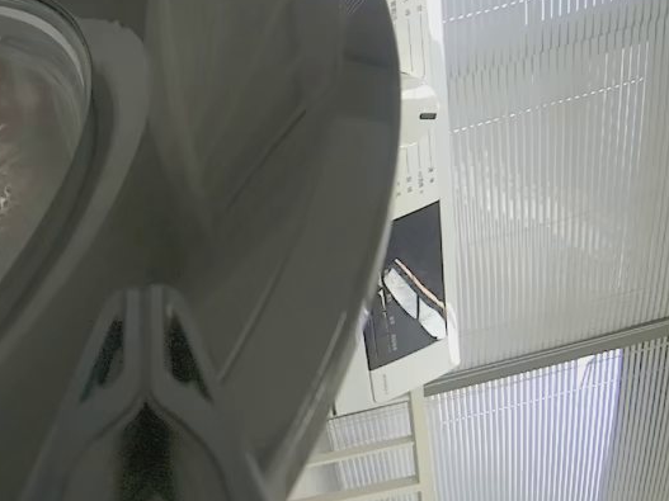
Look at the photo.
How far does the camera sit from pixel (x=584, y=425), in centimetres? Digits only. 208.4
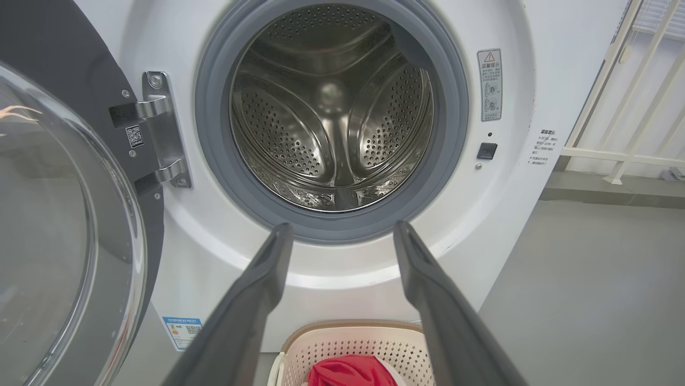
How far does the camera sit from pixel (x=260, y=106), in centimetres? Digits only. 67.1
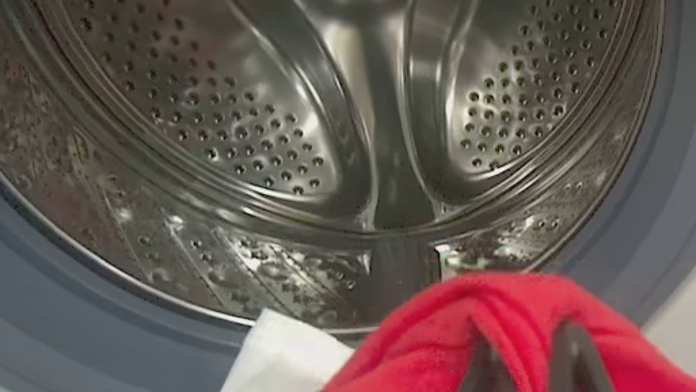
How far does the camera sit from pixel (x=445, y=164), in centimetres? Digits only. 64.9
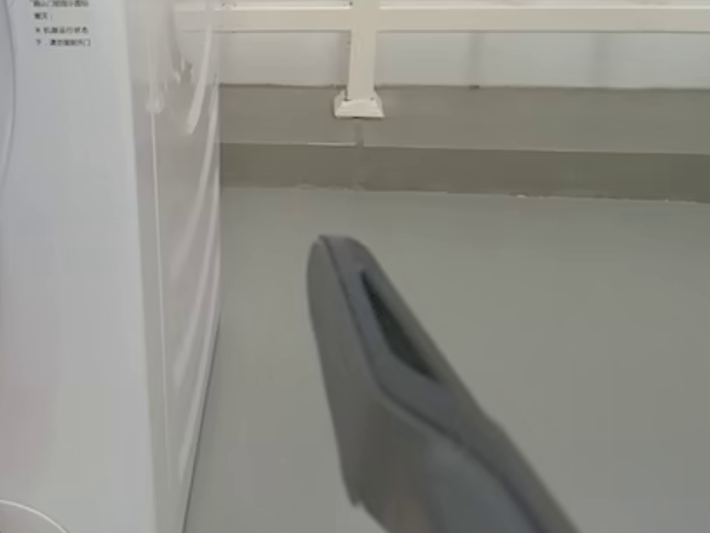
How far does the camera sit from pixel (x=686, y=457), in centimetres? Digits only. 93.6
